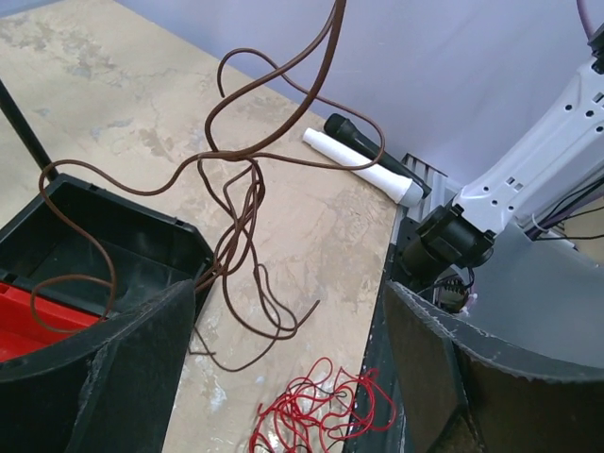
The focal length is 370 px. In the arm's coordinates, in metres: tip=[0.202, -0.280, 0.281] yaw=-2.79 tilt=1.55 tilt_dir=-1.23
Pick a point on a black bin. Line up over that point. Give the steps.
Black bin: pixel (133, 237)
Spot straight below the gripper: (198, 432)
Gap right in the picture: about -0.106 m
Gap up in the picture: about 0.173 m
Picture right, in the arm's axes = (cos(yaw), sin(yaw)) = (cos(-2.79), sin(-2.79)) = (-0.939, -0.344)
Picture up, in the arm's axes = (-sin(yaw), cos(yaw)) = (0.344, -0.939)
Move = gap right * picture right + gap up * picture up = -0.106 * (-0.939, -0.344) + 0.173 * (0.344, -0.939) = (0.159, -0.126) m
Target = tip + move = (0.202, -0.280) + (0.159, -0.126) = (0.361, -0.406) m
Distance to move = sqrt(0.159^2 + (-0.126)^2) = 0.203 m
Already lined up (within 0.02 m)? 0.203 >= 0.02, so no
